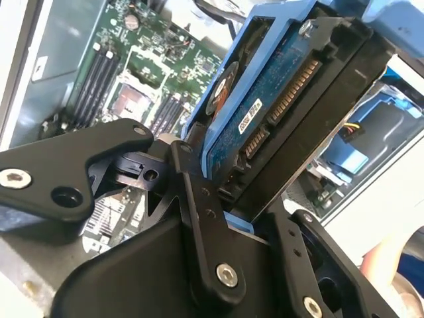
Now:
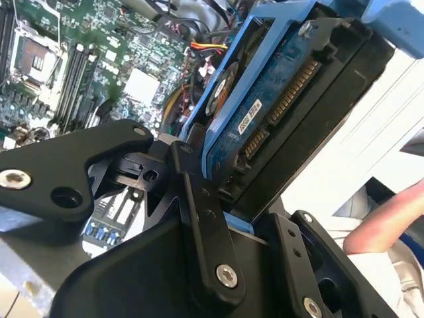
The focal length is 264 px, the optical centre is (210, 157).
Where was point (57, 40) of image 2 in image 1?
[156, 88]
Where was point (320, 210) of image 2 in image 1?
[366, 244]
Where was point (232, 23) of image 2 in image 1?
hidden
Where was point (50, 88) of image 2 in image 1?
hidden
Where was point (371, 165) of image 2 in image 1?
[419, 207]
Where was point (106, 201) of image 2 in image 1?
hidden
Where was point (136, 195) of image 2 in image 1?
hidden
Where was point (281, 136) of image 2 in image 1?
moved
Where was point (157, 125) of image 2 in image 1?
hidden
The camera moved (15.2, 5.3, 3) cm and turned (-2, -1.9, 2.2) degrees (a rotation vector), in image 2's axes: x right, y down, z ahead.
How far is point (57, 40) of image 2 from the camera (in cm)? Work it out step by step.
Match in image 1: (156, 88)
Lens distortion: small
Without the rotation = (156, 88) rotated by (2, 1.9, -2.2) degrees = (162, 81)
Disparity in x = 162 - 57 = 105 px
Pixels from centre = 162 - 210 = -48 px
Depth = (focal length · move right - pixels from centre · move ahead) / disparity = (264 · 15.2 - (-48) · 3) / 105 = (4012.8 - (-144)) / 105 = 4156.8 / 105 = 39.6 cm
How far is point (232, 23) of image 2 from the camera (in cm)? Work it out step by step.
Match in image 1: hidden, so can't triangulate
Depth by eye ≈ 37.7 cm
